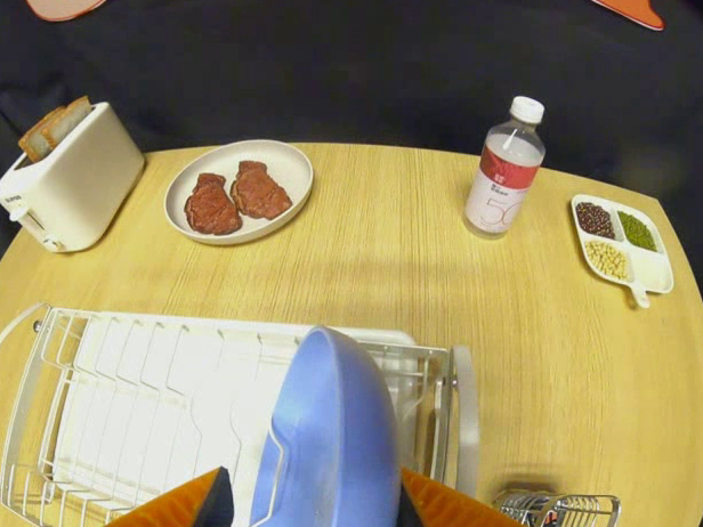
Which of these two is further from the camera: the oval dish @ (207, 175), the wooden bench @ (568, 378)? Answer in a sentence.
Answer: Seen from the camera, of the oval dish @ (207, 175) and the wooden bench @ (568, 378) the further one is the oval dish.
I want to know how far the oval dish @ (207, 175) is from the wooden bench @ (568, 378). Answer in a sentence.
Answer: The actual distance between the oval dish @ (207, 175) and the wooden bench @ (568, 378) is close to 513mm.
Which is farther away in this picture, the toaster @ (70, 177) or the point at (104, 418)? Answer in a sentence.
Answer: Between the toaster @ (70, 177) and the point at (104, 418), the one lying at greater depth is the toaster @ (70, 177).
